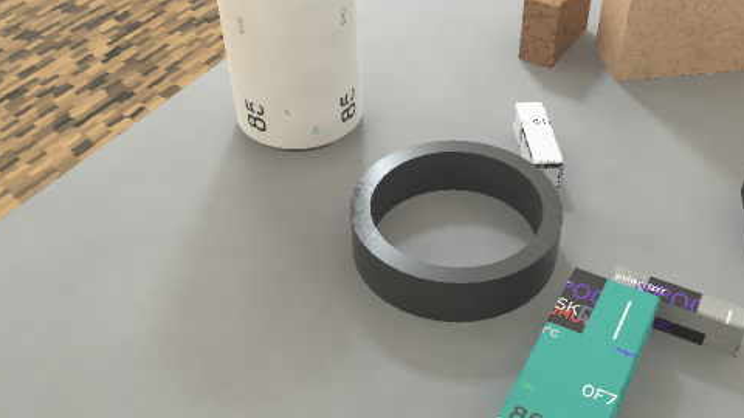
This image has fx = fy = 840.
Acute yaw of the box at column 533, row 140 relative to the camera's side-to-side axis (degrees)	87°
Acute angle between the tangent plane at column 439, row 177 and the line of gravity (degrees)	0°
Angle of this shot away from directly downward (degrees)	48°
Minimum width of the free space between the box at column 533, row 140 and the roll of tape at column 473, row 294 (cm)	0.8 cm
